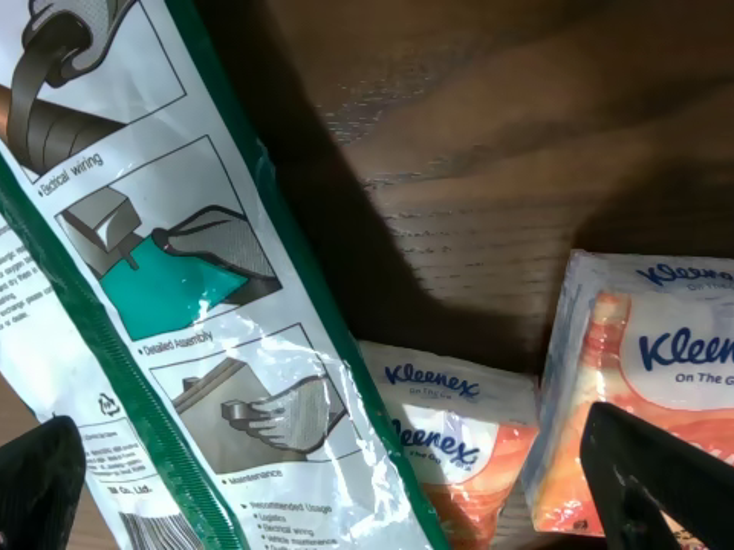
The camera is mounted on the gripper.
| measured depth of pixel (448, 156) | 0.125 meters |
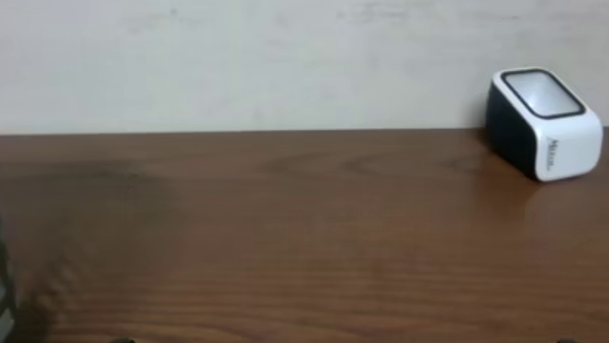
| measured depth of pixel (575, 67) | 0.589 meters |
